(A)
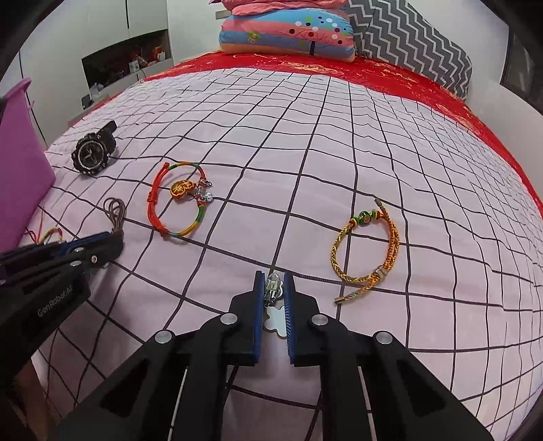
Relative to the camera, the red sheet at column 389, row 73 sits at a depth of 71.6 cm.
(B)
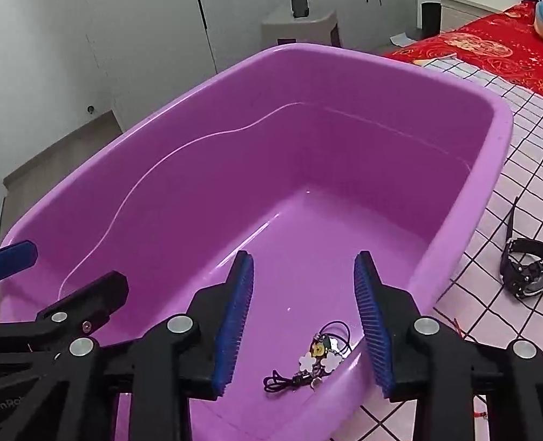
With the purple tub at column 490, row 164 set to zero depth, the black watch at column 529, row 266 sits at 9.9 cm.
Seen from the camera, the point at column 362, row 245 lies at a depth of 35.4 cm.
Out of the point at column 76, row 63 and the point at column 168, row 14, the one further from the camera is the point at column 76, row 63.
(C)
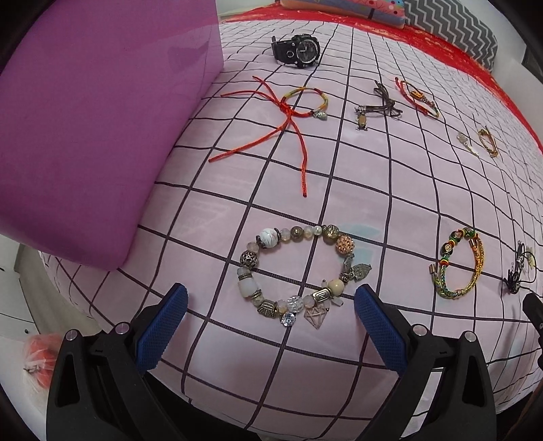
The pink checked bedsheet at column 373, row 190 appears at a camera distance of 13.6 cm.
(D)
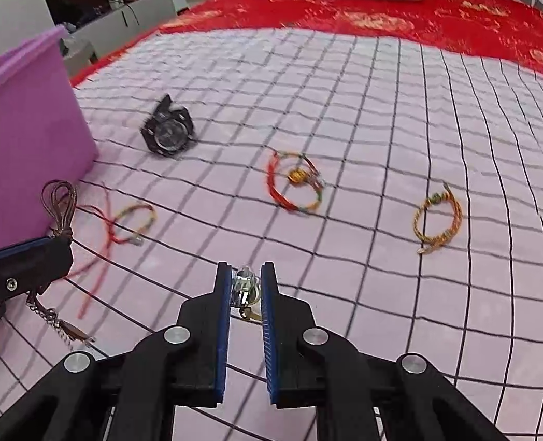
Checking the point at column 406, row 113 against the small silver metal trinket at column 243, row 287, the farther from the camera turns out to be the point at column 406, row 113.
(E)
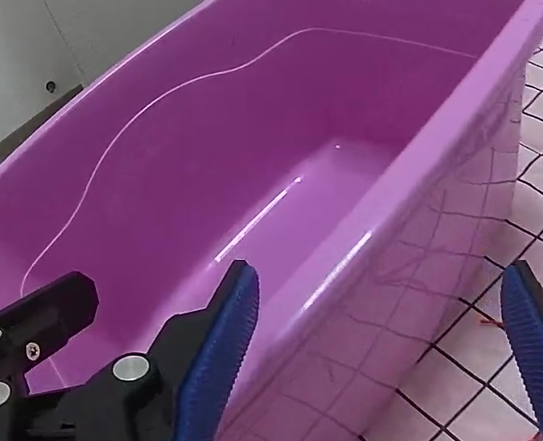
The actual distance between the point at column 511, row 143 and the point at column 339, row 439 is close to 21.1 cm.
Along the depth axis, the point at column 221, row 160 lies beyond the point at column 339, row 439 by 14.2 cm.
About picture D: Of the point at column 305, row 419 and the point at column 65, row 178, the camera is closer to the point at column 305, row 419.
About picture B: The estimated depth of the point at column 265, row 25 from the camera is 114.8 cm.
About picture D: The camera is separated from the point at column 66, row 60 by 102.7 cm.
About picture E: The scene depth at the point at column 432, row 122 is 17.7 cm.
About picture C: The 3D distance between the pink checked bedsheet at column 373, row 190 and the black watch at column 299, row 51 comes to 22.3 cm.
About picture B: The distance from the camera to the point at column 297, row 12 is 113.4 cm.
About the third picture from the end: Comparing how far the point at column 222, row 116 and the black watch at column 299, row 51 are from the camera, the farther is the black watch at column 299, row 51.
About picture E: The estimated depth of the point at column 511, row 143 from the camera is 27.9 cm.
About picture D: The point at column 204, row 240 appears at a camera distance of 28.4 cm.
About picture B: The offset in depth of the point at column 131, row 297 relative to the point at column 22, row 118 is -117.2 cm.
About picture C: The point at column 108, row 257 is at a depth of 10.7 cm.
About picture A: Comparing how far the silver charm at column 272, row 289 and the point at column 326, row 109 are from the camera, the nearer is the silver charm at column 272, row 289.
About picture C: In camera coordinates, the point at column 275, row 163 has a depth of 14.6 cm.
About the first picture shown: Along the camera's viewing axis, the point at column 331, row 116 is 25.1 cm out.
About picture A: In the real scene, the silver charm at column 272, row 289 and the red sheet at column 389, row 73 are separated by 120.7 cm, point to point.
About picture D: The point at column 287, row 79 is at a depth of 46.1 cm.
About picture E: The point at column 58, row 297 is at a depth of 14.1 cm.
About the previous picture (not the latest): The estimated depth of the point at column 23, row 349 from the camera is 21.2 cm.
